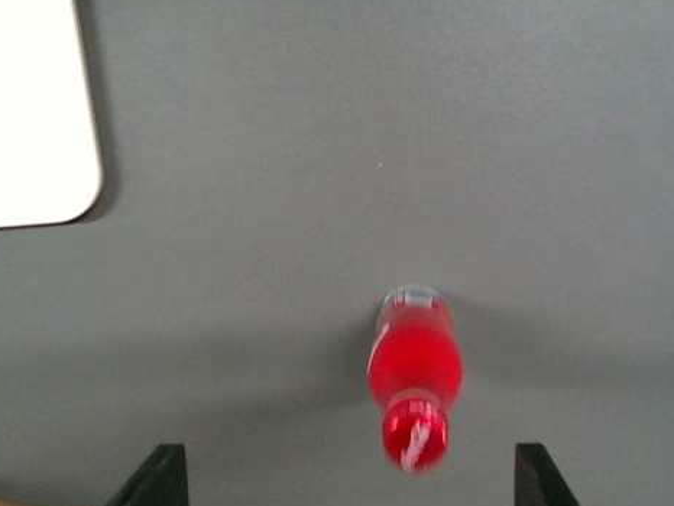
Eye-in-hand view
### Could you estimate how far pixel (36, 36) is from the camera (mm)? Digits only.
398

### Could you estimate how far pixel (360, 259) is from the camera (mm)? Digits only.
402

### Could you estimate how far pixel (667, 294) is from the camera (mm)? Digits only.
384

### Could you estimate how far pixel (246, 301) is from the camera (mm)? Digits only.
414

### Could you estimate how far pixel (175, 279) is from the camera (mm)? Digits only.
417

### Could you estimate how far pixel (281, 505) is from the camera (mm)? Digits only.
436

